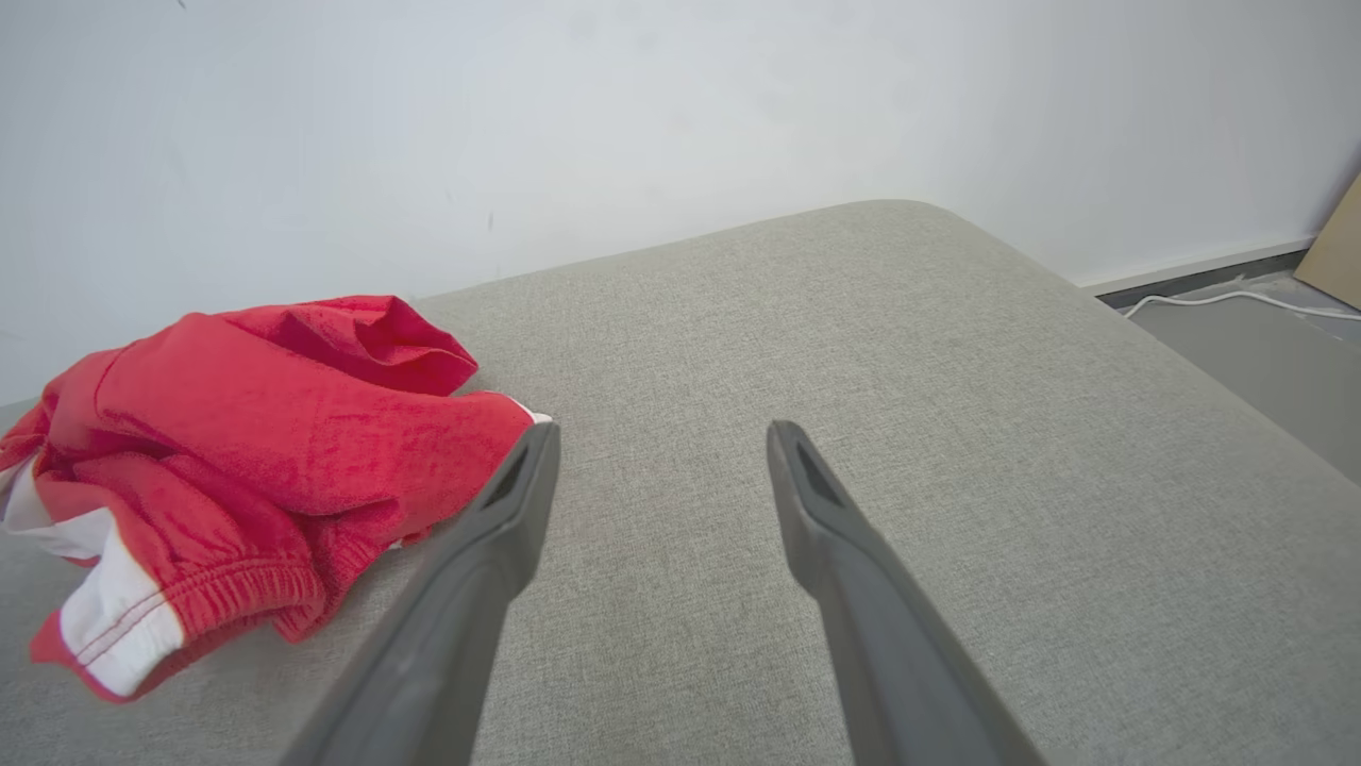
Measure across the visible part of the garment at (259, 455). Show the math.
Physical size ~ 12.7 cm
Endpoints: (210, 316), (319, 627)
Apparent size = sqrt((319 - 210)**2 + (627 - 316)**2) = 330 px
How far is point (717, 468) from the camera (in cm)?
24.9
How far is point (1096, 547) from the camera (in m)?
0.206
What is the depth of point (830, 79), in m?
0.535
